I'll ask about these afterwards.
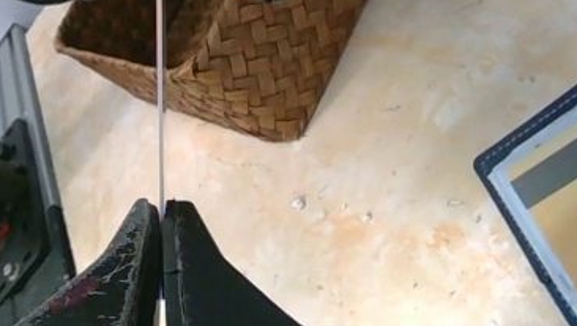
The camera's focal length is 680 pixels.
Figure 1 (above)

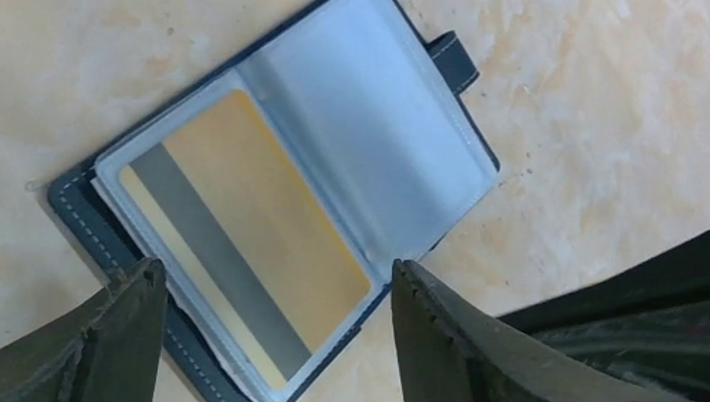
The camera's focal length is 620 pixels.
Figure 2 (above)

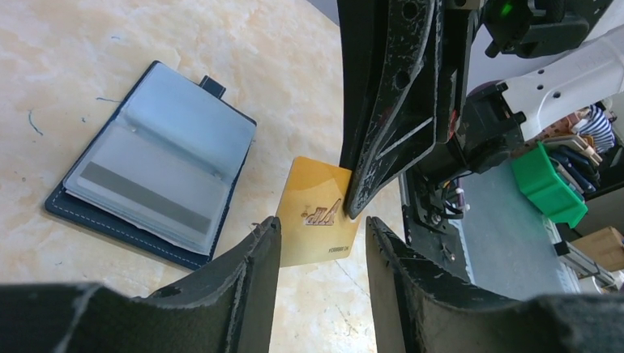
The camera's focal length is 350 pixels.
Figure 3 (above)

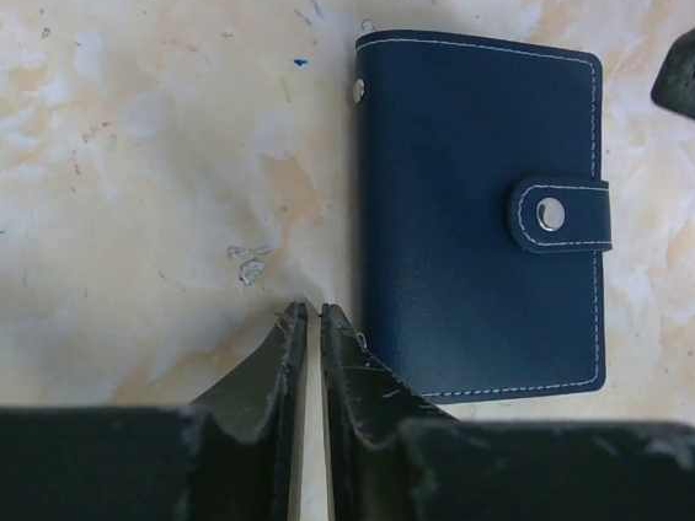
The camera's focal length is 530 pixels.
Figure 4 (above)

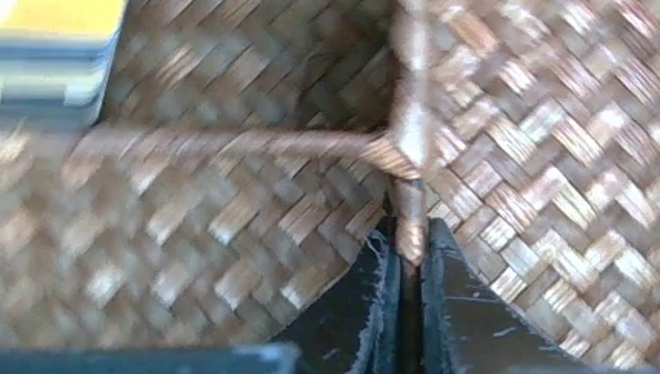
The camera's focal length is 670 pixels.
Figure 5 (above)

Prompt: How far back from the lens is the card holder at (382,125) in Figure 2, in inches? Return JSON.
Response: {"value_in": 9.0}

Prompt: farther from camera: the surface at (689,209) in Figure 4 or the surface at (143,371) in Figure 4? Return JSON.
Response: {"value": "surface at (689,209) in Figure 4"}

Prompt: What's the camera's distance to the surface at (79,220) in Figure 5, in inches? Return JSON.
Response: {"value_in": 7.5}

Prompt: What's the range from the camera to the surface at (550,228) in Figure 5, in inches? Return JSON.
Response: {"value_in": 7.3}

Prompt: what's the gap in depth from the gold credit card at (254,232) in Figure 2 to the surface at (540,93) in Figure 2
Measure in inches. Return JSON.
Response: {"value_in": 4.4}

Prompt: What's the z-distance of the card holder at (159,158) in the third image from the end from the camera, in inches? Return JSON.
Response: {"value_in": 9.9}

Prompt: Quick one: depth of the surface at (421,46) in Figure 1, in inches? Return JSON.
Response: {"value_in": 13.2}

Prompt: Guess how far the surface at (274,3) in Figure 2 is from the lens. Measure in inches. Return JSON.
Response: {"value_in": 8.8}

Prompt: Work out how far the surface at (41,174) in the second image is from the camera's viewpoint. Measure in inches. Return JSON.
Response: {"value_in": 6.6}

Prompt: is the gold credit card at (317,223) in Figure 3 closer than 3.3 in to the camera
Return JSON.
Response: {"value": false}

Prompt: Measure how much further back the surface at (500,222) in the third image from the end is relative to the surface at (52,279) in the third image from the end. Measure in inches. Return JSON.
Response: {"value_in": 17.2}

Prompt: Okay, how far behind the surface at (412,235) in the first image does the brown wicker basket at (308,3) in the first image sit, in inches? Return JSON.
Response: {"value_in": 1.8}

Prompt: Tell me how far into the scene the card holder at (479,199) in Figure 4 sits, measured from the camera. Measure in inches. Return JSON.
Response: {"value_in": 6.0}

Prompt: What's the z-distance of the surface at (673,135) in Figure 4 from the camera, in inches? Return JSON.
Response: {"value_in": 8.0}

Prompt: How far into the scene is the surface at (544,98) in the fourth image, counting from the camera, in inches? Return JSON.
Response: {"value_in": 6.3}

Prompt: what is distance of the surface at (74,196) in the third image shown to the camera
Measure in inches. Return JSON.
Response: {"value_in": 8.2}

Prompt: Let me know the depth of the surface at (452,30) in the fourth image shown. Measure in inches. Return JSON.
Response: {"value_in": 6.9}

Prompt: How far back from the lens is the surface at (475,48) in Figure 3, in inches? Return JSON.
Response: {"value_in": 27.6}

